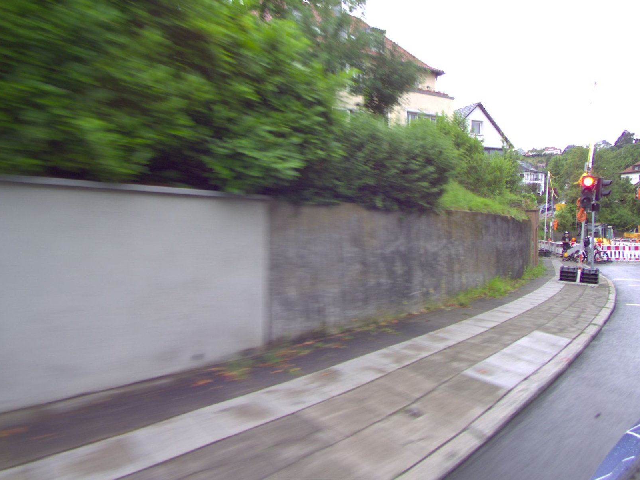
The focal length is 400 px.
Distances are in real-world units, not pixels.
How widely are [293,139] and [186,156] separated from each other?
3.72 ft

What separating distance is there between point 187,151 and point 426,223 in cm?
446

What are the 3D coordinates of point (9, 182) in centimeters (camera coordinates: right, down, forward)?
(-226, -40, 289)

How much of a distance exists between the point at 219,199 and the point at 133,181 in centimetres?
85

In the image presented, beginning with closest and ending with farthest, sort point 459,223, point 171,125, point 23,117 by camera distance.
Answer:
point 23,117 → point 171,125 → point 459,223

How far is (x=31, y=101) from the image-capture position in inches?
112

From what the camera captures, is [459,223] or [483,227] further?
[483,227]

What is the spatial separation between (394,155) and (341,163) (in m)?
0.80

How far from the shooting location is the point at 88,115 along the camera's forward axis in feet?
10.3

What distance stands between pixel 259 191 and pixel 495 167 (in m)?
14.9

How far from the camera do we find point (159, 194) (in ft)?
11.8

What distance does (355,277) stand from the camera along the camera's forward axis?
567cm

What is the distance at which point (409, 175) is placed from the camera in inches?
245

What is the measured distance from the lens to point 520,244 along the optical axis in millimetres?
12083

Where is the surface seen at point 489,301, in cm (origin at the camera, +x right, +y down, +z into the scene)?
(347, 121, 817)

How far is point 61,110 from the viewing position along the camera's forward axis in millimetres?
2947

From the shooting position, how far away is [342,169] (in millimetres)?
5465

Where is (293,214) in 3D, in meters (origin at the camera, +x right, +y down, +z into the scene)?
(-0.33, -0.31, 4.92)

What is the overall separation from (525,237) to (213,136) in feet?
38.7

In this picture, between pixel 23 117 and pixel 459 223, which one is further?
pixel 459 223

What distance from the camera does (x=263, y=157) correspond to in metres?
3.96

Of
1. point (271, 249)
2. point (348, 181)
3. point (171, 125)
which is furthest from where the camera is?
point (348, 181)

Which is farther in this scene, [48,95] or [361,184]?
[361,184]
